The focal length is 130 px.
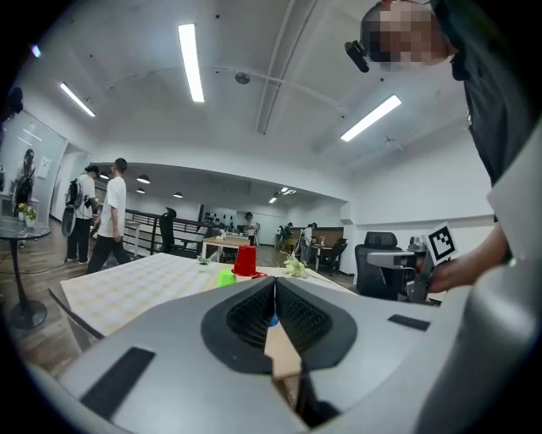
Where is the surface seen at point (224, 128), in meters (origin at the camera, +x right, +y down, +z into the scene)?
(-1.221, -2.184, 2.724)

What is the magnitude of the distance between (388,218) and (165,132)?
572.6cm

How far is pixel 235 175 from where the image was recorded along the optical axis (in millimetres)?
2698

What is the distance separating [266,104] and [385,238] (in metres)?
3.003

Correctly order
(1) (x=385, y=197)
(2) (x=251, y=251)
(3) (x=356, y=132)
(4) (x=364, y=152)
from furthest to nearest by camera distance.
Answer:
(4) (x=364, y=152) → (1) (x=385, y=197) → (3) (x=356, y=132) → (2) (x=251, y=251)

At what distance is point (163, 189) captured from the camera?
451.5 cm

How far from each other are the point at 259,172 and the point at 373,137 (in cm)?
280.5

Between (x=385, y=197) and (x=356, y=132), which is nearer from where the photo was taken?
(x=356, y=132)

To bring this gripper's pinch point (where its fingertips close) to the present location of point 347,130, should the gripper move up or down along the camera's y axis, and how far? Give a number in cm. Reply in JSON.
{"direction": "up", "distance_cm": 152.7}

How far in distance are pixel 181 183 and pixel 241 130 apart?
3.789 m

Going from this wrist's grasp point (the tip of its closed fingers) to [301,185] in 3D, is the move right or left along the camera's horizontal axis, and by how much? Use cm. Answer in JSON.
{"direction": "right", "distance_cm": 66.5}

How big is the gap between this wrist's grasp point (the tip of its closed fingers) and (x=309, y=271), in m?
0.931

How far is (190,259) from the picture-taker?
79.7cm

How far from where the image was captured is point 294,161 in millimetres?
3115

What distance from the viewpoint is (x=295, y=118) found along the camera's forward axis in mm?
2391

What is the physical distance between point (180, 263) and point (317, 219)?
197.27 inches

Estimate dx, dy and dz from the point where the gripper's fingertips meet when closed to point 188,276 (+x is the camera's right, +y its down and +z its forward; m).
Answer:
(-0.435, 0.254, 0.426)

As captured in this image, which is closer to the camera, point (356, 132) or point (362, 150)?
point (356, 132)

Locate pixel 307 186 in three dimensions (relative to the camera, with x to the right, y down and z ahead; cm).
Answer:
(85.6, -74.2, 310.1)

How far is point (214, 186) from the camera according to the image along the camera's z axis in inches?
197.31

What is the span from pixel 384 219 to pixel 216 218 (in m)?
5.761

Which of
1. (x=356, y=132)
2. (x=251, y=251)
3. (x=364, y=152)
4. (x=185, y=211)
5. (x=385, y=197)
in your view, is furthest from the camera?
(x=185, y=211)

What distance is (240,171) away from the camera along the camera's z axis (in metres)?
2.731

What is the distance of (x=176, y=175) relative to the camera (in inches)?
183.41

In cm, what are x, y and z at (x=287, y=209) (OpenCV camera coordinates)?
(61.3, -25.7, 561.3)

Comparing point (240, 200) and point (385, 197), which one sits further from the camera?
point (240, 200)

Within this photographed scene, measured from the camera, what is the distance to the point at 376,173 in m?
2.681
